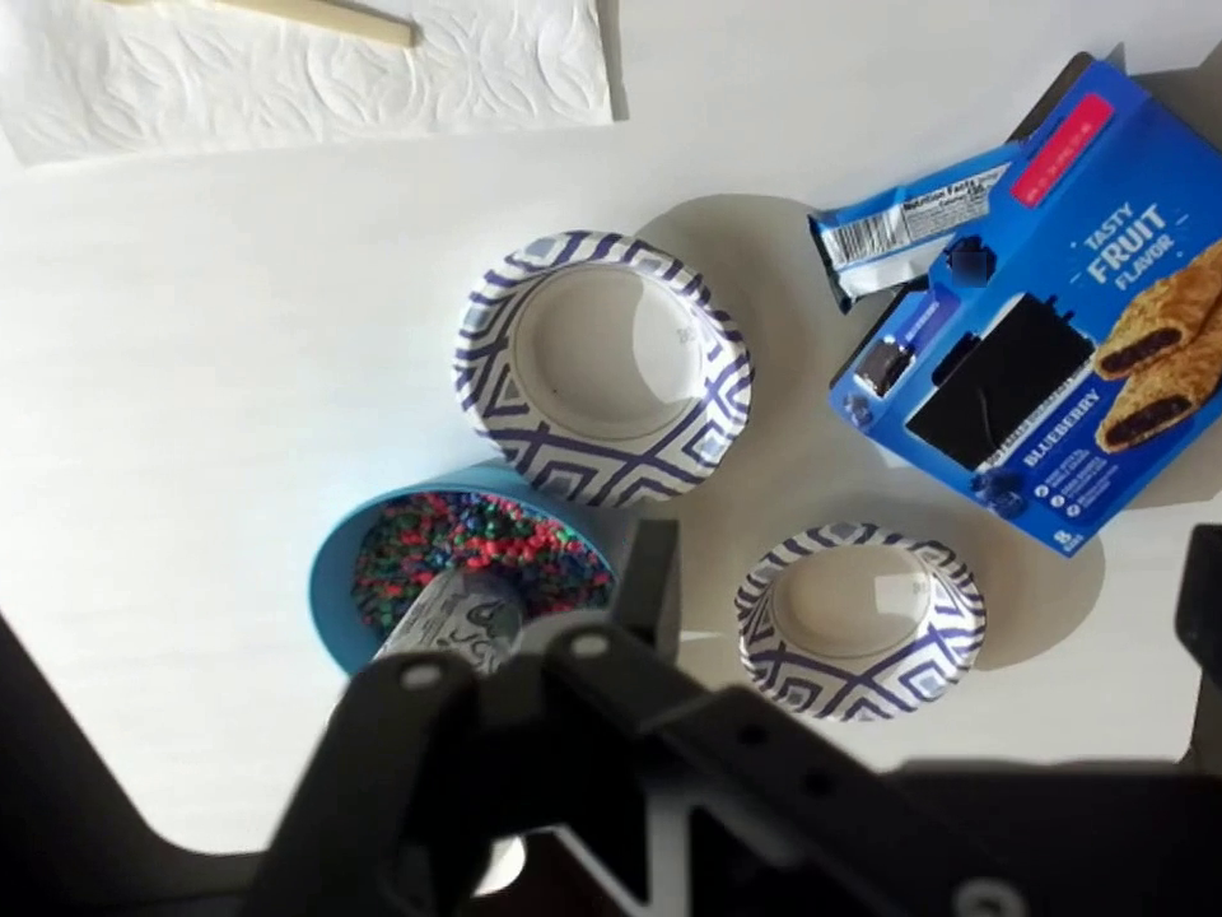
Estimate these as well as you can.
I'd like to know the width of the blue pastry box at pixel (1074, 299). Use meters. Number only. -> 0.196
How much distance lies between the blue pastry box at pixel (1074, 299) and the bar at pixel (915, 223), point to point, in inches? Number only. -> 3.2
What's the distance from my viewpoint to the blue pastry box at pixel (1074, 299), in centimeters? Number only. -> 43.0
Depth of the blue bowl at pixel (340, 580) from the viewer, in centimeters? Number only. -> 51.4
